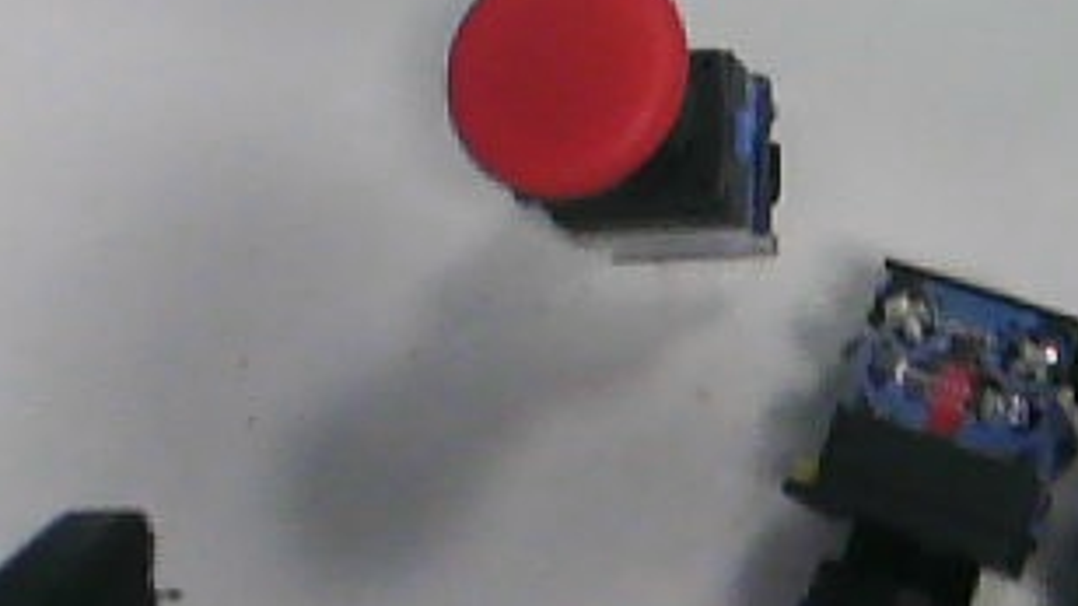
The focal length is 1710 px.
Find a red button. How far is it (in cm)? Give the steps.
Pixel: (572, 61)
Edge pixels: (449, 73), (687, 73)
Size in pixels = 687 - 449 = 238 px
True size ~ 3.7 cm
Distance from the camera = focal length * true size / size in pixels = 1710 * 3.7 / 238 = 26.6 cm
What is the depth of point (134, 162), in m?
0.349
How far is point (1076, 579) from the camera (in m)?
0.271
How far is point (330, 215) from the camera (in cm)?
33.4
